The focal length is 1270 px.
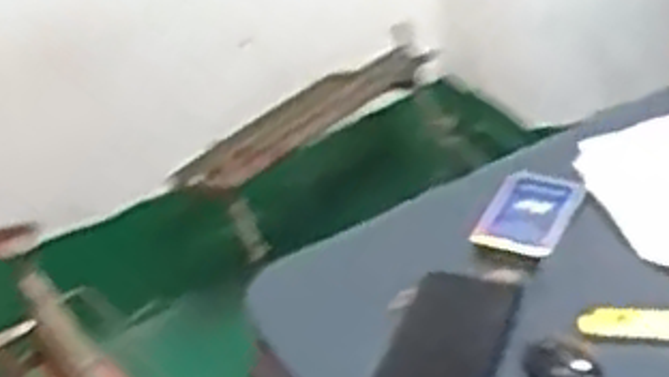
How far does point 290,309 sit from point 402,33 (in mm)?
1047

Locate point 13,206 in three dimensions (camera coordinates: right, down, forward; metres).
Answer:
(-0.523, 0.029, 2.089)

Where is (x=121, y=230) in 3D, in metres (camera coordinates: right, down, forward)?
(-0.318, 0.061, 1.906)

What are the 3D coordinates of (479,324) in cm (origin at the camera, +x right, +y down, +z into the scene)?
(9.9, 9.2, 86.7)

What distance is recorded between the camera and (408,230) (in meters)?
1.004

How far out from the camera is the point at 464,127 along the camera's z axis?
213.6cm

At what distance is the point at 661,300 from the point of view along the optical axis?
0.888 meters

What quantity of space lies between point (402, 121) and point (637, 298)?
124.1 centimetres

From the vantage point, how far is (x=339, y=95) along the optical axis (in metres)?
1.856

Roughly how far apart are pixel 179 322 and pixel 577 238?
1.223m

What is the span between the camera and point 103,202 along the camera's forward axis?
218.2cm

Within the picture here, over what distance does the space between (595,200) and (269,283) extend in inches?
10.04

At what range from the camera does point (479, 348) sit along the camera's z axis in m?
0.855

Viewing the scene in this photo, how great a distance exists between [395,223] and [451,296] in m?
0.137

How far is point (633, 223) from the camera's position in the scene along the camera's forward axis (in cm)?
94.3

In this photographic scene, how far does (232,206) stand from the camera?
6.154ft

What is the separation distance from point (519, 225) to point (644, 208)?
97 millimetres

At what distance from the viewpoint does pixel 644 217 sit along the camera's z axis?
3.108 feet
